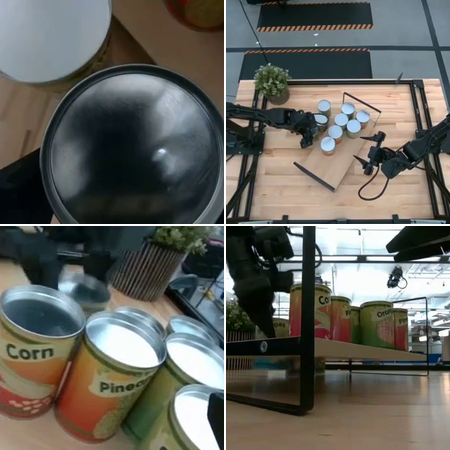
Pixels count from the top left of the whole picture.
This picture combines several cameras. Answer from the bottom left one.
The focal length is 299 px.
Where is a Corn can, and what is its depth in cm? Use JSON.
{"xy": [35, 355], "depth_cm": 21.9}
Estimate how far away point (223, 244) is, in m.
2.983
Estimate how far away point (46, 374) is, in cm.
23.5
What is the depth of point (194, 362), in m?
0.243
